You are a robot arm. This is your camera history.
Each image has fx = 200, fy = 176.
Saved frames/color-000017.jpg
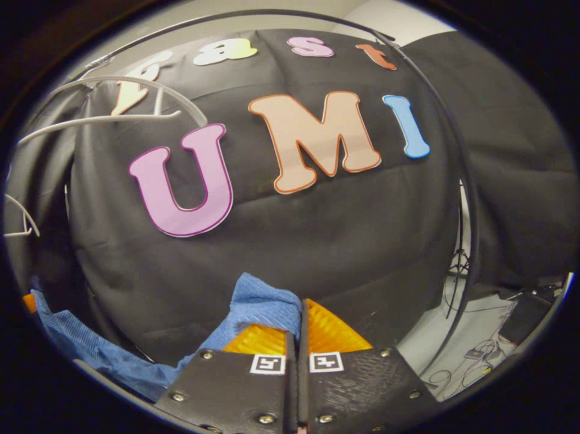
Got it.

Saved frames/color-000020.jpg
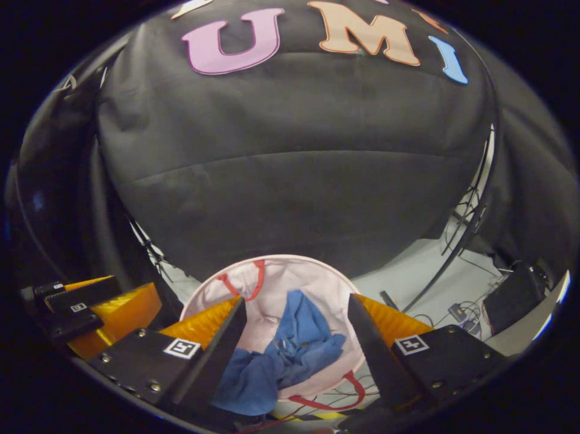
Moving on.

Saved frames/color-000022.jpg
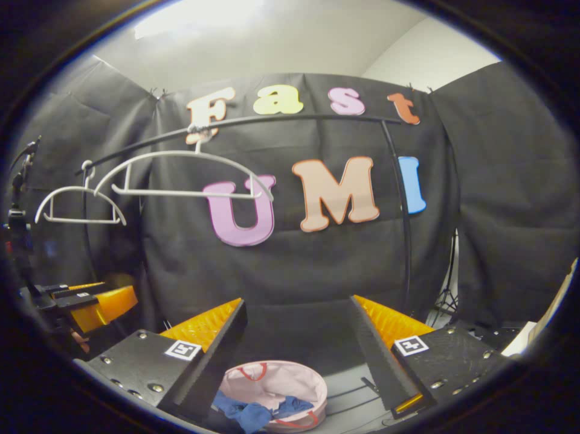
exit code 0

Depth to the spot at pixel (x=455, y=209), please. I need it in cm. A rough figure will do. About 80 centimeters.
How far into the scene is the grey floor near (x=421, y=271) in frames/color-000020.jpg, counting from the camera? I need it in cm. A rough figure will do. About 90 centimeters.
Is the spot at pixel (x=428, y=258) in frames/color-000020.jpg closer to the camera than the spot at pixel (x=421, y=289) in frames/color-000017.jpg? No.
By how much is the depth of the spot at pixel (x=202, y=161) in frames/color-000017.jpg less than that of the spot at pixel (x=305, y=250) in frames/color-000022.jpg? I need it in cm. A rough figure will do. 31 centimeters.
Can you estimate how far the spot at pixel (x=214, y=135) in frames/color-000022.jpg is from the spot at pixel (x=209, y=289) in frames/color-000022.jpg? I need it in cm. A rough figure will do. About 76 centimeters.
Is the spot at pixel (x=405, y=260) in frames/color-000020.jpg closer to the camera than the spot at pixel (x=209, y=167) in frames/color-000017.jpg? No.
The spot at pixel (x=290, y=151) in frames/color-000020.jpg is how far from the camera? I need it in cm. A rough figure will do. About 47 centimeters.
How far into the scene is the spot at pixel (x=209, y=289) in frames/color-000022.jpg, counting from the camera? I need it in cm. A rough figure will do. About 71 centimeters.
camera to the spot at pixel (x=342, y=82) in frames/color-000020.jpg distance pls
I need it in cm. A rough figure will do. About 37 centimeters.
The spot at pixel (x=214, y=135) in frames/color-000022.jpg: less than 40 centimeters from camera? No.
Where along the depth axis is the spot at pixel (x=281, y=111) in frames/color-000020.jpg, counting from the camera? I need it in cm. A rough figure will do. About 41 centimeters.
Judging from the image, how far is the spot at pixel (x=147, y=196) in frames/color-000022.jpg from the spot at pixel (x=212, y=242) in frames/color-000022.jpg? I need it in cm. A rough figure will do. About 36 centimeters.
